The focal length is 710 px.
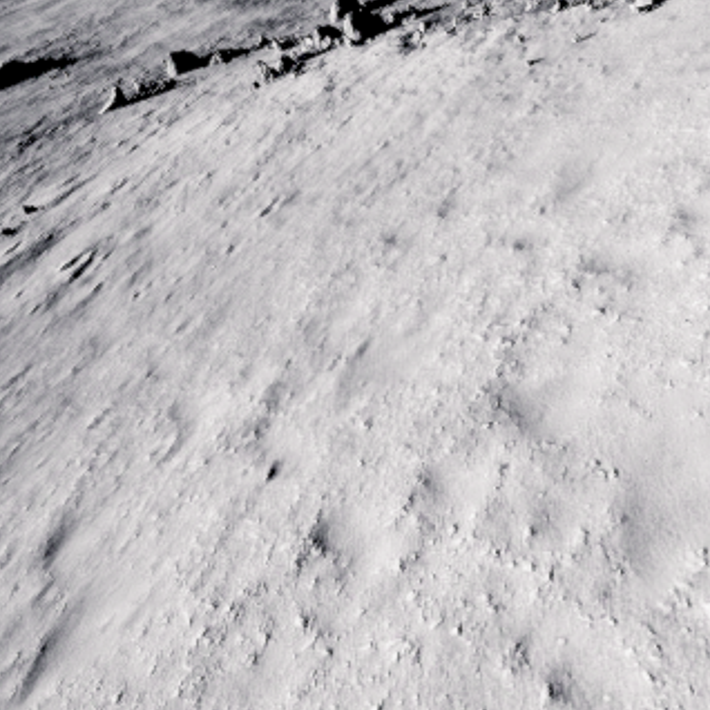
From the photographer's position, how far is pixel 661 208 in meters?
8.05

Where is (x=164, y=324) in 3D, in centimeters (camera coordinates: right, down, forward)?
(-329, -52, 1273)

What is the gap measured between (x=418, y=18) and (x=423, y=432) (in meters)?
25.5

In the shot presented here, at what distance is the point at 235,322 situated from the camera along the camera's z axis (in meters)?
11.6

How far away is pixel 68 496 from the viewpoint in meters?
9.58

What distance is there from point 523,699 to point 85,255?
1633cm

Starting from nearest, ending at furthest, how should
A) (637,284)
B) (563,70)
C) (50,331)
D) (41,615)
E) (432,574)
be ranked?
1. (432,574)
2. (637,284)
3. (41,615)
4. (563,70)
5. (50,331)

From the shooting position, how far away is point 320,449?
784cm

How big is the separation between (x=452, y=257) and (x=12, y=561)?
675 centimetres

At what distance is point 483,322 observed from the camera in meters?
8.16

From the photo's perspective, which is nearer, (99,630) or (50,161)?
(99,630)

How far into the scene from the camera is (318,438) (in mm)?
8020

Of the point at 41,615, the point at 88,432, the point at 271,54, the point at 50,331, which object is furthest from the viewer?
the point at 271,54

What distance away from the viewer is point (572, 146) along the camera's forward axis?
10.5m

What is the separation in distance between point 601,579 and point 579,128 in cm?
798

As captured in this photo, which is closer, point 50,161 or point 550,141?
point 550,141

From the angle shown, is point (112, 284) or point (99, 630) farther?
point (112, 284)

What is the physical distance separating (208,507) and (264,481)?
708mm

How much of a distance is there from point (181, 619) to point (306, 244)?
7397 mm

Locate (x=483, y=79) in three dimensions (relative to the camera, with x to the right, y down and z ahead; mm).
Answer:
(2857, -6036, 15587)

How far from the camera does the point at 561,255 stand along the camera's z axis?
27.5ft

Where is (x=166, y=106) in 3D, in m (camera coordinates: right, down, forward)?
(-9.11, -12.19, 35.94)

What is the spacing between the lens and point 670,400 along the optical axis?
5852mm
